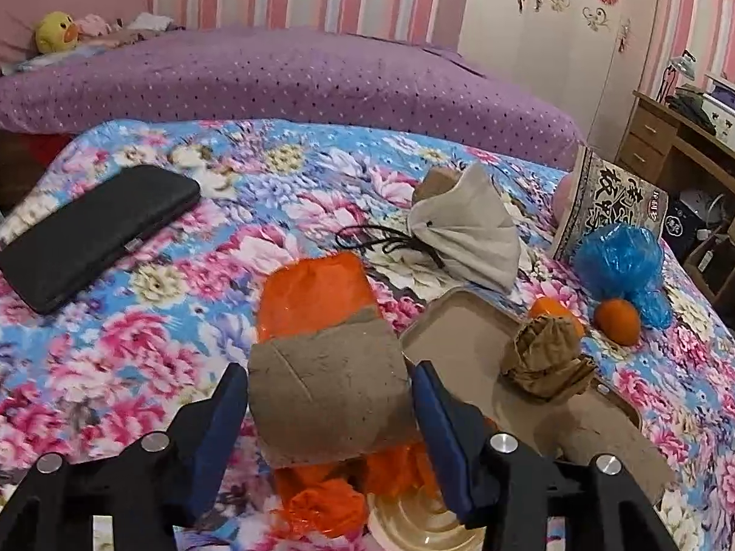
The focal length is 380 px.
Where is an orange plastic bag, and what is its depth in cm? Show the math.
Location: (312, 287)
Opposite edges: (259, 308), (369, 280)
Apparent span = sqrt((369 - 259)**2 + (308 - 280)**2) = 114 px
Real span ~ 6.0 cm
Depth = focal length * real span / apparent span = 380 * 6.0 / 114 = 20.0 cm
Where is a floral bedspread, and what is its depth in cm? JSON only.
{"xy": [84, 354], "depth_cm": 15.7}
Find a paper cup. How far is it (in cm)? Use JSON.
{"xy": [420, 533], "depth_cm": 10.8}
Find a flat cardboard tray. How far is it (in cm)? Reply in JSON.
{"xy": [456, 330], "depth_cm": 20.2}
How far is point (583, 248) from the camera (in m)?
0.232
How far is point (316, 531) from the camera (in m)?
0.117
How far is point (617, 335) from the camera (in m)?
0.203
